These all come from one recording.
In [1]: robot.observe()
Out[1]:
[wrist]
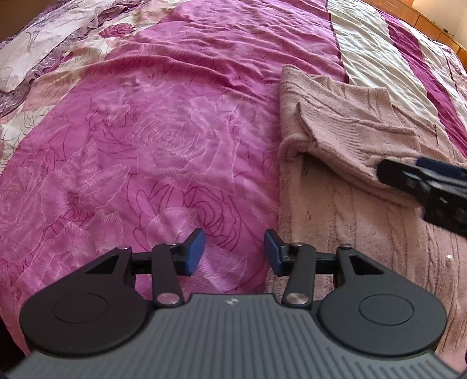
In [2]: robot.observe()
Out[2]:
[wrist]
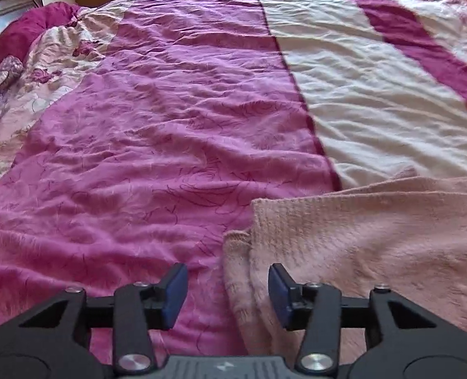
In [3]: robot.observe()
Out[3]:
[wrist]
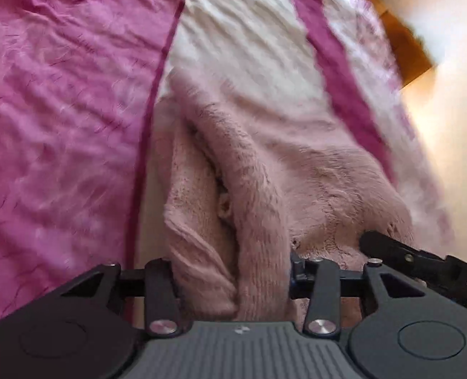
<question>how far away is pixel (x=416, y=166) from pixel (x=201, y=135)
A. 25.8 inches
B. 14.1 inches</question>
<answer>A</answer>
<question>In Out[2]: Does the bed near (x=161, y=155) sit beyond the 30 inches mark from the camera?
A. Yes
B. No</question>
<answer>B</answer>
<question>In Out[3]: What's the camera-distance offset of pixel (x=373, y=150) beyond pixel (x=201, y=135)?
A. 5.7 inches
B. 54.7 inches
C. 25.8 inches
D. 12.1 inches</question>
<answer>D</answer>
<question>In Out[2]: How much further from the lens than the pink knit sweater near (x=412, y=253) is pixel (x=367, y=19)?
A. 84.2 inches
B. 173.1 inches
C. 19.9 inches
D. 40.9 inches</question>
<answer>C</answer>
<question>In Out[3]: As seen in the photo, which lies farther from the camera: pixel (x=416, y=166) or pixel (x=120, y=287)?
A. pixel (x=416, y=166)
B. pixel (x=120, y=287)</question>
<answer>A</answer>
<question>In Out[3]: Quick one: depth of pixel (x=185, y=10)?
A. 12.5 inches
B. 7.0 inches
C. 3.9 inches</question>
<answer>A</answer>
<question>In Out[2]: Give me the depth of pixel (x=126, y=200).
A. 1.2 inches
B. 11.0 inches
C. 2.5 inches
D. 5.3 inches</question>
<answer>B</answer>
